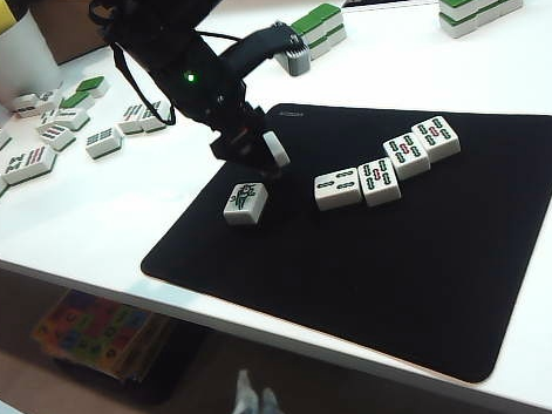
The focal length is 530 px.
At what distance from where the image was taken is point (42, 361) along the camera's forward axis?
67.48 inches

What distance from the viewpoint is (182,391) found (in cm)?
144.5

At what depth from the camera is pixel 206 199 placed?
60.3 centimetres

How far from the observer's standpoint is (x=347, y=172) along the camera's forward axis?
51.5 centimetres

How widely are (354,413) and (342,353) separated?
90.3 cm

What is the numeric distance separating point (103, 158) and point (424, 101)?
44.5 cm

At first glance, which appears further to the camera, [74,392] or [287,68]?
[74,392]

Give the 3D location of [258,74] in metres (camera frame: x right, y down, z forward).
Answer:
(-0.026, -0.194, 0.783)

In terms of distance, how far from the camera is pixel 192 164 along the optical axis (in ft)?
2.195

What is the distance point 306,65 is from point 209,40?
0.484 meters

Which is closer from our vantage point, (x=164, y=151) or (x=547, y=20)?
(x=547, y=20)

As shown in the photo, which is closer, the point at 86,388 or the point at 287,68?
the point at 287,68

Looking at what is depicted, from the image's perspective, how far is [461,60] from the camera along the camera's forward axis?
0.625 metres

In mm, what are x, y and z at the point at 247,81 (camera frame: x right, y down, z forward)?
(-41, -183, 780)

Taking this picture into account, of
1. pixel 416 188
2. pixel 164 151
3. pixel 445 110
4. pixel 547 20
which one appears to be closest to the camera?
pixel 416 188

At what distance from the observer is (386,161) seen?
50.7cm

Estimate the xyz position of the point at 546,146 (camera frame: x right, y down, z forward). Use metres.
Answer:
(0.248, -0.056, 0.476)

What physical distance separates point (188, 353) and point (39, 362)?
53.7 centimetres

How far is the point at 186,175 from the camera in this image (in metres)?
0.658

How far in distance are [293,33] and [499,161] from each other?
0.224 m

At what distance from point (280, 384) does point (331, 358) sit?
98.5 cm

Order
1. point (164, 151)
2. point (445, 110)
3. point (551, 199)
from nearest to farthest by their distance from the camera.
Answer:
point (551, 199)
point (445, 110)
point (164, 151)

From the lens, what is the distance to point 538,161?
46.7 cm
